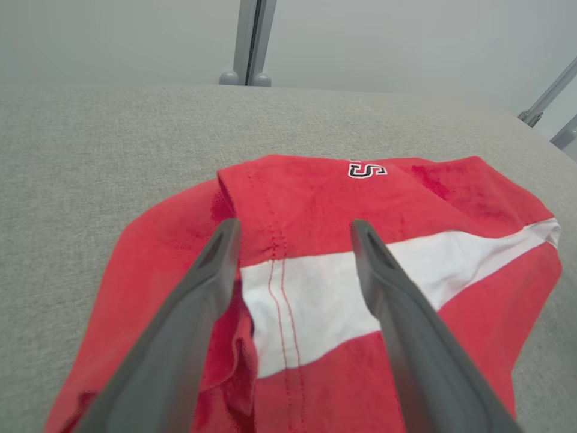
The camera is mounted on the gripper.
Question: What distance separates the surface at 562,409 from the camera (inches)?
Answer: Somewhere near 6.6 in.

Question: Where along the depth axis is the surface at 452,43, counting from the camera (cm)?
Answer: Roughly 68.9 cm.

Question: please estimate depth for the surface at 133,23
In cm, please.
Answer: Depth: 47.2 cm.

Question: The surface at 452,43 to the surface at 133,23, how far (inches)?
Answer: approx 27.7 in

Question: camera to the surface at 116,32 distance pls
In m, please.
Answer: It's roughly 0.474 m from the lens.

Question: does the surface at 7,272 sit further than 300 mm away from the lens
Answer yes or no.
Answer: No.

